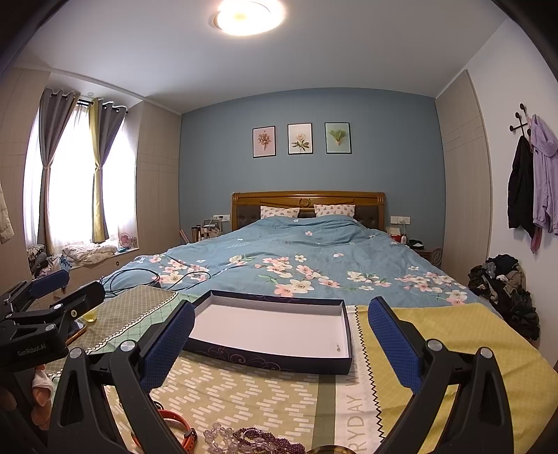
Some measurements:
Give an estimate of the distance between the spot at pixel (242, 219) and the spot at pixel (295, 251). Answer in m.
Roughly 1.55 m in a straight line.
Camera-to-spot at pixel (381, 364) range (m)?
That's 0.25 m.
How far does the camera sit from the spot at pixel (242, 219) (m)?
Around 2.59 m.
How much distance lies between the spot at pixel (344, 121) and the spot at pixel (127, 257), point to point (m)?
3.04 m
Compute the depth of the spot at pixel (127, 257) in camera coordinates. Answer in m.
Estimated at 2.03 m.
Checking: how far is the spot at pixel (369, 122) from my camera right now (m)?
2.14 m or so.
